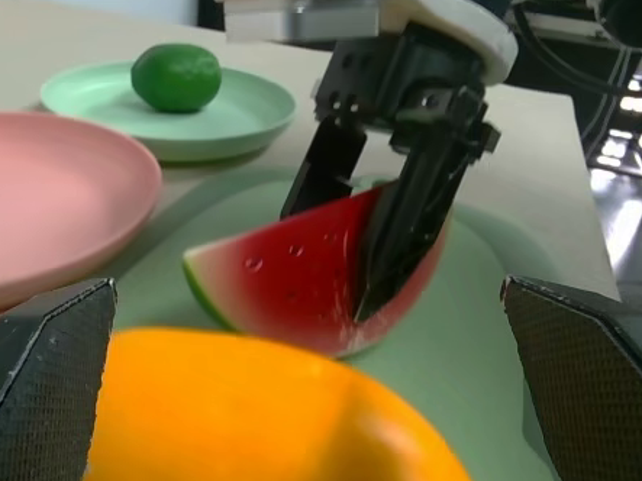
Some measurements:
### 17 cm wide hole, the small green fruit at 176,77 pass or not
yes

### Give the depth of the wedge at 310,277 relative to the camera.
20.6 cm

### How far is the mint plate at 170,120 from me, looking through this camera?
45.0 cm

